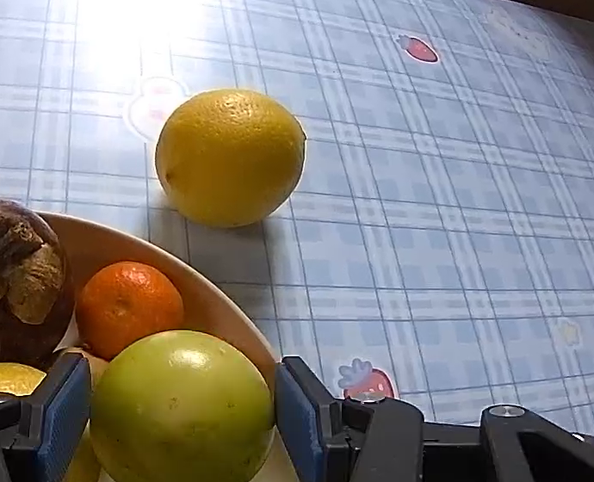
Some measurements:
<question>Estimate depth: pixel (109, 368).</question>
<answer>14.9 centimeters</answer>
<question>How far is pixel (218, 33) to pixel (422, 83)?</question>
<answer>13.4 centimeters</answer>
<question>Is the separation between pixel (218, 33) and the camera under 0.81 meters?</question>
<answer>Yes</answer>
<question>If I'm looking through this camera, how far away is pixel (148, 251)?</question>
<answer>22.2 centimeters</answer>
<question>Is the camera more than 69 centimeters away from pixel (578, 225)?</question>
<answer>No</answer>
